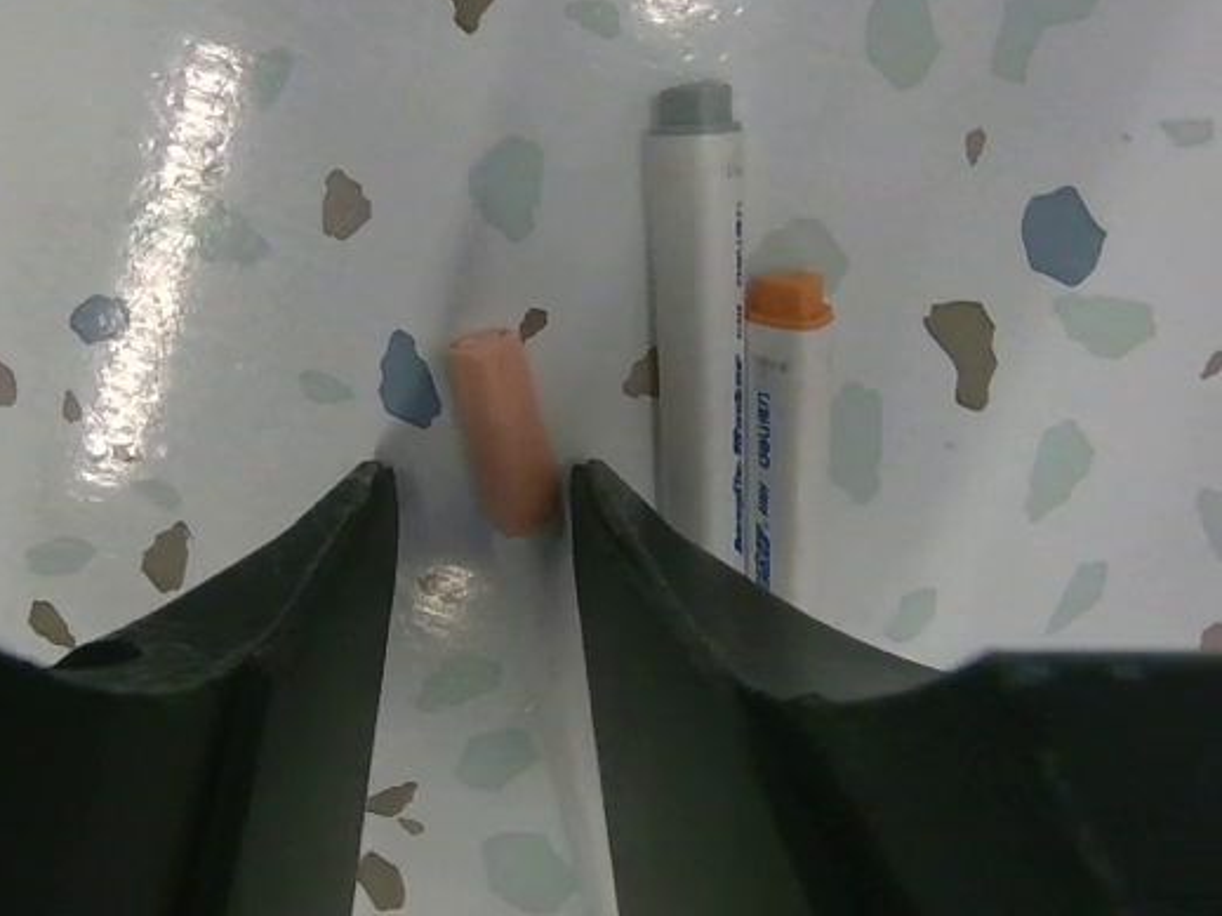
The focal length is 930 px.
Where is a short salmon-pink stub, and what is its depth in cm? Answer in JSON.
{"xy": [505, 422], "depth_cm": 14.5}
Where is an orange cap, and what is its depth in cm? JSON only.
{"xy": [789, 300], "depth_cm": 14.0}
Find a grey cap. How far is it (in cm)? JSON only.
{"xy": [693, 109], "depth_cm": 13.7}
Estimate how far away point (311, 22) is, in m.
0.13
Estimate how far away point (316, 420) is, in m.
0.15
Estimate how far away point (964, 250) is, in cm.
14.3
